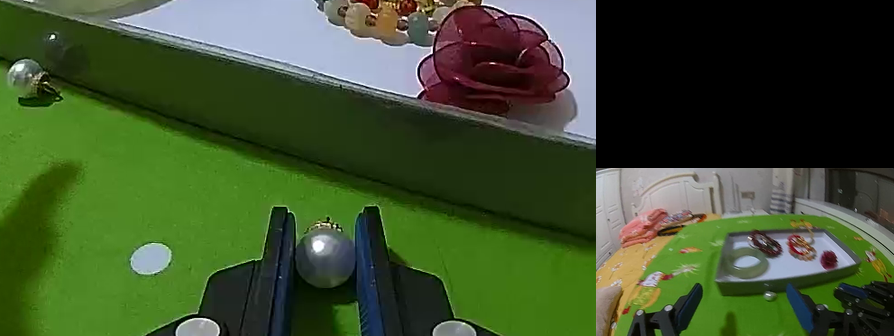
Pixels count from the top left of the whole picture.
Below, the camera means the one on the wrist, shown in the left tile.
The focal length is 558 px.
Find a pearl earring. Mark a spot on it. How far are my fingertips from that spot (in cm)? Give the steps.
Where the fingertips would meet: at (326, 245), depth ≈ 12.9 cm
Pearl earring: at (326, 259), depth ≈ 11.6 cm
Ahead = object depth - fingertip depth = 11.6 - 12.9 = -1.3 cm
Right of the fingertips ≈ 0.0 cm
Down from the fingertips ≈ -0.1 cm
Straight-line distance = sqrt(ahead^2 + right^2 + down^2) = sqrt((-1.3)^2 + 0.0^2 + (-0.1)^2) = 1.3 cm
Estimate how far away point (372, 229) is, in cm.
11.4
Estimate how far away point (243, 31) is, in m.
0.206
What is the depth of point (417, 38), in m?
0.196
